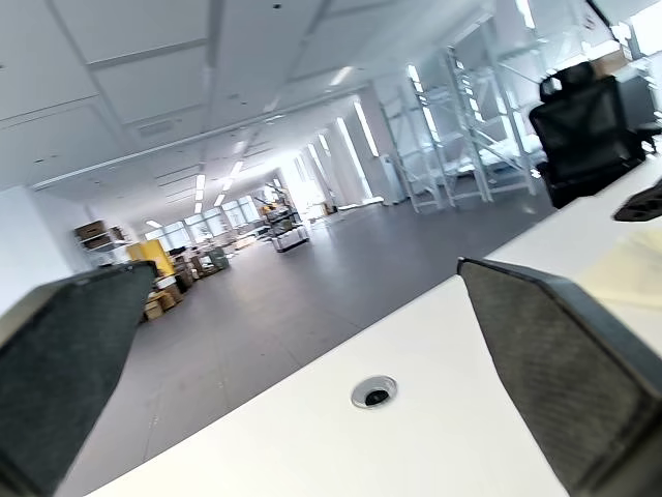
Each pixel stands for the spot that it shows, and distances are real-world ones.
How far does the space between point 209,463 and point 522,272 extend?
47.5cm

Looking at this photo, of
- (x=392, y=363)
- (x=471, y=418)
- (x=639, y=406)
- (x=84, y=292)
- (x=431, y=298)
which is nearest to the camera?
(x=639, y=406)

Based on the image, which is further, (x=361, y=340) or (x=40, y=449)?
(x=361, y=340)

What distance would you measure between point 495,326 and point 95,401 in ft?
0.298

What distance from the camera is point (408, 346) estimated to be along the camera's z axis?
0.514 metres

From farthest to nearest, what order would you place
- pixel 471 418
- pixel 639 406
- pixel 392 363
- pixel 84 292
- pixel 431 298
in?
pixel 431 298, pixel 392 363, pixel 471 418, pixel 84 292, pixel 639 406

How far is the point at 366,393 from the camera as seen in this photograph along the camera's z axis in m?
0.430

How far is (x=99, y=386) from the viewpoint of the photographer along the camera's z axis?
0.068m

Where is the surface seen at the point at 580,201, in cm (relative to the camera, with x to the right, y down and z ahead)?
(73.1, -17.4, 90.6)

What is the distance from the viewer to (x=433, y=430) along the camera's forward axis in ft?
1.068

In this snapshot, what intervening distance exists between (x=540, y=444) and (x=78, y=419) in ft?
0.299

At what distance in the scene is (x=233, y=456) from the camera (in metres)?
0.408

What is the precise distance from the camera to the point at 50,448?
54 mm

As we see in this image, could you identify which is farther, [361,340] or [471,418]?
[361,340]

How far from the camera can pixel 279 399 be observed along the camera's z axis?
1.629ft

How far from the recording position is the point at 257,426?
451 mm

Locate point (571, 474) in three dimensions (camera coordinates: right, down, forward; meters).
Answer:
(0.042, 0.037, 0.054)

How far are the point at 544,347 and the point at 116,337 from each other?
92 mm

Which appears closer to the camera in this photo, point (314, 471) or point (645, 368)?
point (645, 368)

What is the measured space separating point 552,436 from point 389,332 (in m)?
0.538

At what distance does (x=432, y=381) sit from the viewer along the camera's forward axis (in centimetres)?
40.4

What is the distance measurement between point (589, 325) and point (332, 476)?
1.107 feet

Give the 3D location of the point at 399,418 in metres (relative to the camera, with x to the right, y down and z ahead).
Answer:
(0.082, 0.180, 0.360)
